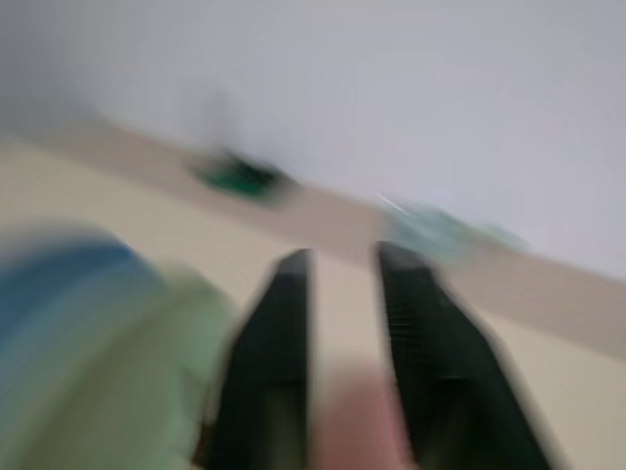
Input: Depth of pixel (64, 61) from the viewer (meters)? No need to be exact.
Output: That's 0.88 m.
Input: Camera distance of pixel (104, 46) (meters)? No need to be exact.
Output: Estimated at 0.82 m.
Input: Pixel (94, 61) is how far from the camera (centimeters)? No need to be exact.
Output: Close to 85 cm.
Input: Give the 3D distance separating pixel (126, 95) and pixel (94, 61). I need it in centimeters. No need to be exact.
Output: I'd say 10 cm.
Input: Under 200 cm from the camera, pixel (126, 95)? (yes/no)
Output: yes
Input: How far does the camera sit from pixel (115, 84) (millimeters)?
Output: The camera is 851 mm from pixel (115, 84).
